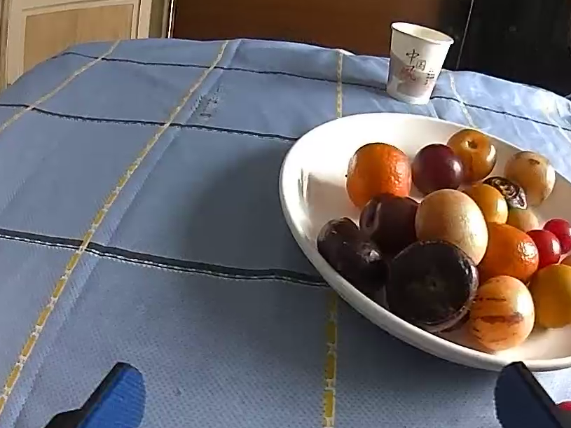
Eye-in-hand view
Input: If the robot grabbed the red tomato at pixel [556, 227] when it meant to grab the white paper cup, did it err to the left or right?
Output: right
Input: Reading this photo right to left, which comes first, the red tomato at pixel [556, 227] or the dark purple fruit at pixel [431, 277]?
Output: the red tomato
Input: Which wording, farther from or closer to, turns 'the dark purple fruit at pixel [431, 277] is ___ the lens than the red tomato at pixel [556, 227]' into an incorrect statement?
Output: farther from
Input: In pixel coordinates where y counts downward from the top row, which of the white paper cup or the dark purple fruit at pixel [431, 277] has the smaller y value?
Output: the white paper cup
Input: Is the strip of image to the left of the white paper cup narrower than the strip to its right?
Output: no
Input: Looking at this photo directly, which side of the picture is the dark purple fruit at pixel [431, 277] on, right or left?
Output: right
